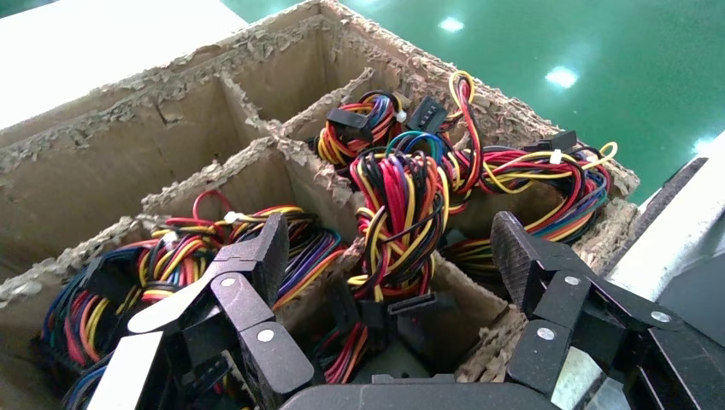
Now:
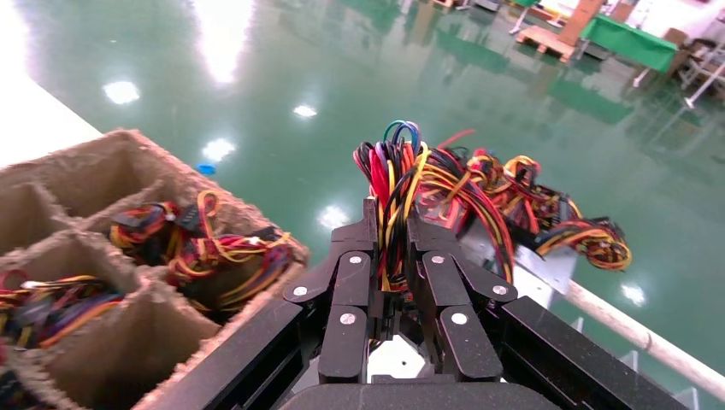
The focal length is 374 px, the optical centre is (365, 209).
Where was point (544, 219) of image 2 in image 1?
out of view
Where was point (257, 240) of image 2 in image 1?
[561, 156]
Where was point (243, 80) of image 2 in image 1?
out of view
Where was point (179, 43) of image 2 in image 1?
out of view
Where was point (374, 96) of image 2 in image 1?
out of view
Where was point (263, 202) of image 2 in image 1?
hidden
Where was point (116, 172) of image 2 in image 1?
[309, 63]
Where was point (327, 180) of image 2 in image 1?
hidden
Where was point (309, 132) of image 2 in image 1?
[471, 37]
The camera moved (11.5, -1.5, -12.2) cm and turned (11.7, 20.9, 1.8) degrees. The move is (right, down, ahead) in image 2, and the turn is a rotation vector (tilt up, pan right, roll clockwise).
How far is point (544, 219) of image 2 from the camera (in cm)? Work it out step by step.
Same point in image 1: out of view, so can't triangulate
Estimated depth ≈ 41.5 cm
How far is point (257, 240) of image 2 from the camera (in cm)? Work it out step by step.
Same point in image 1: (561, 156)
Lens distortion: small
Corrected for the turn = (561, 156) rotated by (-11.7, -20.9, -1.8) degrees = (408, 232)
Shift in x = 408 - 257 = 151 px
Pixels from centre = 408 - 365 = 43 px
Depth = (focal length × move right - pixels from centre × move ahead) / shift = (374 × 11.5 - 43 × (-12.2)) / 151 = (4301 - (-524.6)) / 151 = 4825.6 / 151 = 32.0 cm
